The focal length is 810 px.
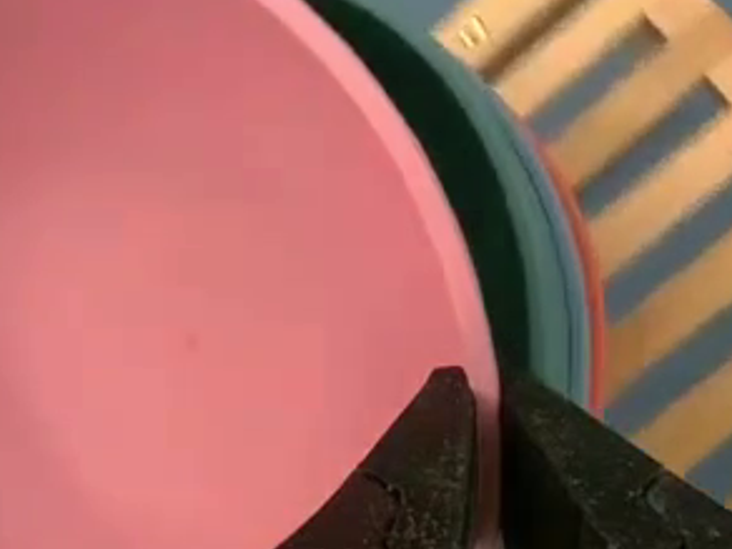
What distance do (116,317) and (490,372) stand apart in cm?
8.7

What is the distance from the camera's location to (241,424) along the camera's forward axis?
0.152m

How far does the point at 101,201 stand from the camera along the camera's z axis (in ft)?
0.504

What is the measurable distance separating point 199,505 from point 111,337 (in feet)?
0.118

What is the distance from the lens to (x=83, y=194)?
154 mm

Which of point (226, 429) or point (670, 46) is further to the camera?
point (670, 46)

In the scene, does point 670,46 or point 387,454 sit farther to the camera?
point 670,46

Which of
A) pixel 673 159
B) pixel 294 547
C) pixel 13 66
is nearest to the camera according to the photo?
pixel 294 547

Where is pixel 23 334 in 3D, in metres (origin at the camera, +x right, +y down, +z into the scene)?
(-0.066, 0.012, 0.160)

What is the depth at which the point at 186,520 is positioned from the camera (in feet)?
0.508

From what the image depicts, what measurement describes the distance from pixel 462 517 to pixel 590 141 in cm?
20.8

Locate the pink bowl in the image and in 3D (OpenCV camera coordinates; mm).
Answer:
(31,284), at (-64, 2, 159)

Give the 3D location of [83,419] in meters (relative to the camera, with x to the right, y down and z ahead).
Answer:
(-0.055, 0.028, 0.161)

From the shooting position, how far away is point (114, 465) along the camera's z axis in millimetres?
160

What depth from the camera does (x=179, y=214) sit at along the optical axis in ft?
0.495

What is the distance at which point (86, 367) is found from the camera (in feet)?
0.525

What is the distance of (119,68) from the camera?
0.448 feet

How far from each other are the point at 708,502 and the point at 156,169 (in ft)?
0.366
